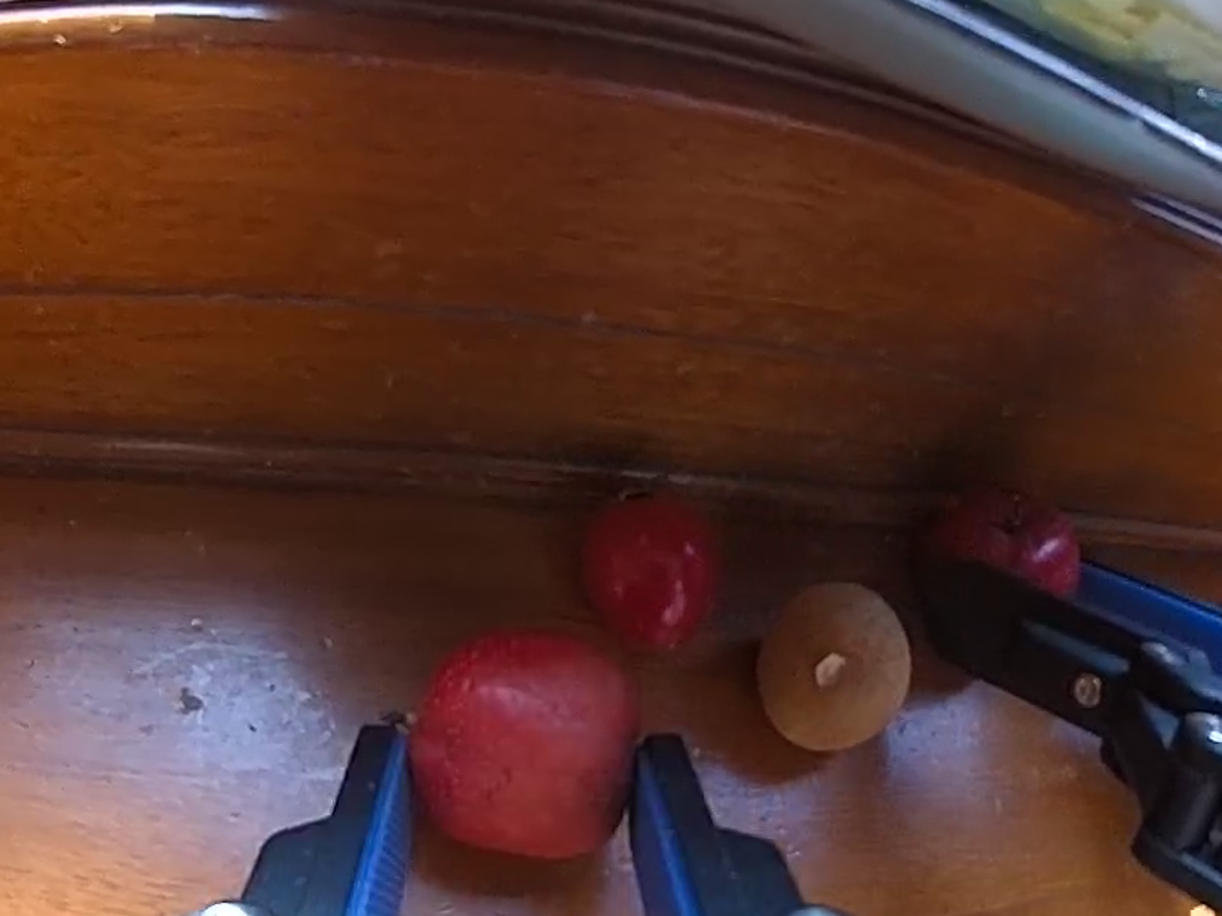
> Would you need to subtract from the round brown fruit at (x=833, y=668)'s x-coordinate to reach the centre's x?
yes
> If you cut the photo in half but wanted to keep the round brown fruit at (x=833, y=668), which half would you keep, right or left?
right
